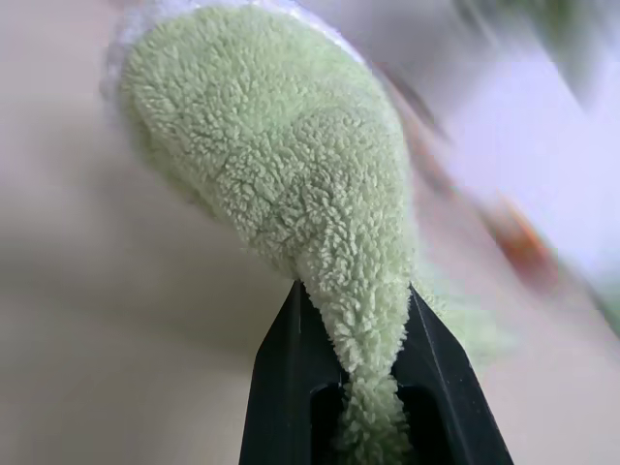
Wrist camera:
The fluffy cloth located at (x=291, y=184) lies at roughly 7.5 cm from the camera.
The surface at (x=334, y=197) has a depth from the camera of 7.1 cm.
From the viewpoint of this photo, the surface at (x=341, y=152) is 7.6 cm away.
Looking through the camera, the surface at (x=304, y=100) is about 8.4 cm away.
The real-world distance between the fluffy cloth located at (x=291, y=184) and the surface at (x=341, y=225) is approximately 1.5 cm.
